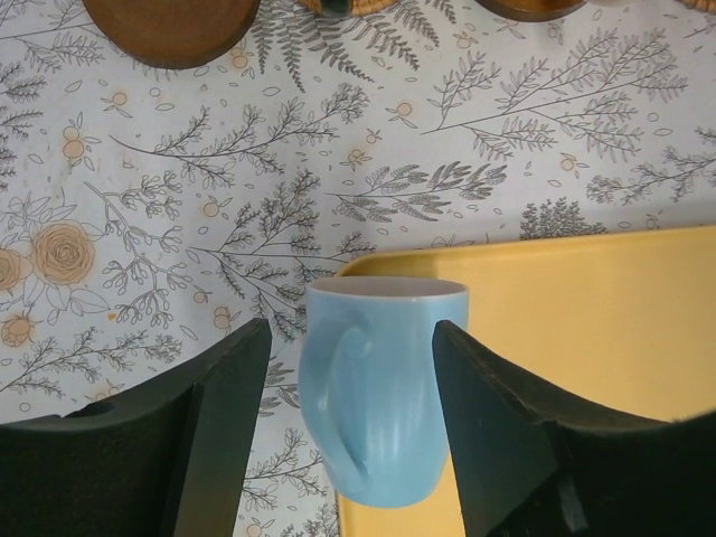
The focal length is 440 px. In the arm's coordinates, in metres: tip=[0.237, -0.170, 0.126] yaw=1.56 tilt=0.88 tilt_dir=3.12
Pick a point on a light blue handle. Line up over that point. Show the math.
Light blue handle: at (333, 336)
Where the gripper would land: (349, 318)
Error right in the picture ~ -0.007 m
Error up in the picture ~ -0.008 m
Picture right, in the arm's axes = (cos(yaw), sin(yaw)) = (cos(1.56), sin(1.56)) = (0.011, 1.000)
Picture up, in the arm's axes = (-sin(yaw), cos(yaw)) = (-1.000, 0.011)
Move = error right * picture right + error up * picture up = -0.007 * (0.011, 1.000) + (-0.008) * (-1.000, 0.011) = (0.008, -0.007) m
Goal = tip + move = (0.237, -0.170) + (0.008, -0.007) = (0.245, -0.177) m
Distance to move = sqrt(0.008**2 + (-0.007)**2) = 0.011 m
Lined up to begin with (within 0.02 m)? 0.011 < 0.02, so yes
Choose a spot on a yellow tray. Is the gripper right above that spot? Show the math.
Yellow tray: at (608, 316)
Where the gripper would land: (349, 318)
Error right in the picture ~ 0.159 m
Error up in the picture ~ -0.006 m
Picture right, in the arm's axes = (cos(yaw), sin(yaw)) = (cos(1.56), sin(1.56)) = (0.011, 1.000)
Picture up, in the arm's axes = (-sin(yaw), cos(yaw)) = (-1.000, 0.011)
Move = error right * picture right + error up * picture up = 0.159 * (0.011, 1.000) + (-0.006) * (-1.000, 0.011) = (0.008, 0.159) m
Goal = tip + move = (0.237, -0.170) + (0.008, 0.159) = (0.245, -0.011) m
Distance to move = sqrt(0.008**2 + 0.159**2) = 0.159 m
Lined up (within 0.02 m)? 0.159 >= 0.02, so no
